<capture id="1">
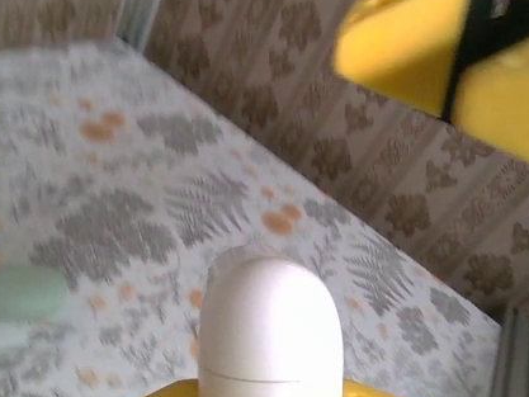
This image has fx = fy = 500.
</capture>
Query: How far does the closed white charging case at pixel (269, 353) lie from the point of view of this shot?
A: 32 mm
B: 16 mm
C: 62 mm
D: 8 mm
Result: C: 62 mm
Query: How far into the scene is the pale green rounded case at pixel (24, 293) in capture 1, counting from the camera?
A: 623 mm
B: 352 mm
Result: B: 352 mm
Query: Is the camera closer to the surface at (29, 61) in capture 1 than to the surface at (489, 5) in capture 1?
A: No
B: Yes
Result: A: No
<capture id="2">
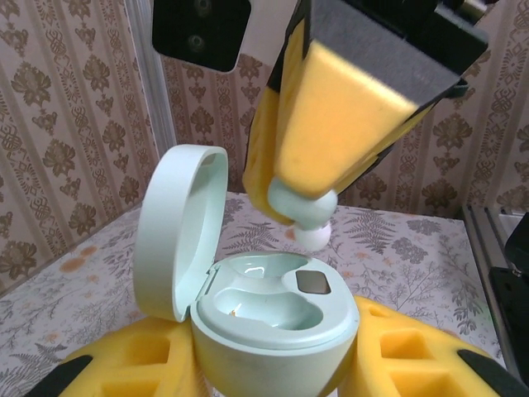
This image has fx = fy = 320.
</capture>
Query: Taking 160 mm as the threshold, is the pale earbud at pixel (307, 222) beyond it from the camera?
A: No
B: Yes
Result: A: No
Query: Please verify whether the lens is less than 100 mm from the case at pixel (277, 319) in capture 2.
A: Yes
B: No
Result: A: Yes
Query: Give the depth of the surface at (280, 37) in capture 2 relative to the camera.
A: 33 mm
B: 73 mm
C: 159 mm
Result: C: 159 mm
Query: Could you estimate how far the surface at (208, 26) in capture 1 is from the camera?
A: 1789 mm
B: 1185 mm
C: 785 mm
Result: C: 785 mm
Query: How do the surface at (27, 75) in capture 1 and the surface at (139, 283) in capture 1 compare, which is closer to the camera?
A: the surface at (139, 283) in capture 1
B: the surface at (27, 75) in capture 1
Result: A: the surface at (139, 283) in capture 1
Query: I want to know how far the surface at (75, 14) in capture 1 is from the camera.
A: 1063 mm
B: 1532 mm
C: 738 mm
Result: C: 738 mm
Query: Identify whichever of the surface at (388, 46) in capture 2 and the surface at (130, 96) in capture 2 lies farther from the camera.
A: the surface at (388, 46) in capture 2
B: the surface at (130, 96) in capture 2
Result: B: the surface at (130, 96) in capture 2
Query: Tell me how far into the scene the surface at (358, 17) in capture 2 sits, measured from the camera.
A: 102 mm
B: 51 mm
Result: A: 102 mm
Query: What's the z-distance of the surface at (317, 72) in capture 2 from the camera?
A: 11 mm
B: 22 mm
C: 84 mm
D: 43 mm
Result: C: 84 mm
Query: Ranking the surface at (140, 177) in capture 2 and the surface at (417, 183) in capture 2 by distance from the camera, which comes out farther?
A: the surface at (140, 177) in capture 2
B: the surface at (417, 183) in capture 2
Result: A: the surface at (140, 177) in capture 2
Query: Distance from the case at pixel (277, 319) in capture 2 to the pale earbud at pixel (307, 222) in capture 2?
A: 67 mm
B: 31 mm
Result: B: 31 mm
